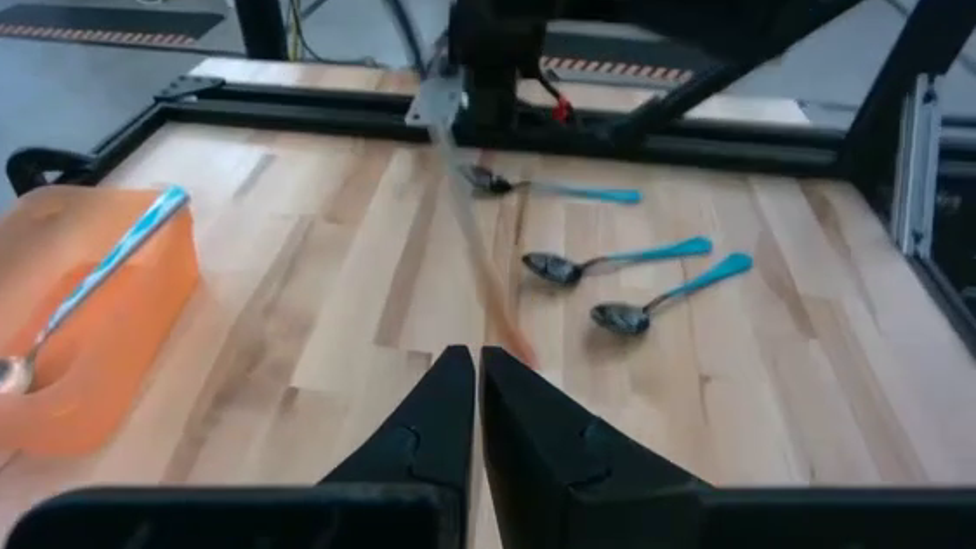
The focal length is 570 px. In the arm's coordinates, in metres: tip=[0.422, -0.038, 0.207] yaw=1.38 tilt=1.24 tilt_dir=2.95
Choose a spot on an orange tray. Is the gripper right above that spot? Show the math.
Orange tray: at (127, 353)
Where the gripper would land: below the image
Offset right in the image: about -0.198 m
Offset up in the image: about 0.172 m
Image right, in the arm's axes = (cos(yaw), sin(yaw)) = (cos(1.38), sin(1.38)) = (0.190, 0.982)
Image up, in the arm's axes = (-sin(yaw), cos(yaw)) = (-0.982, 0.190)
Move = offset right * image right + offset up * image up = -0.198 * (0.190, 0.982) + 0.172 * (-0.982, 0.190) = (-0.207, -0.162) m
New position = tip + move = (0.422, -0.038) + (-0.207, -0.162) = (0.215, -0.200) m
Distance to move = sqrt((-0.207)^2 + (-0.162)^2) = 0.263 m
Lined up (within 0.02 m)? 0.263 >= 0.02, so no
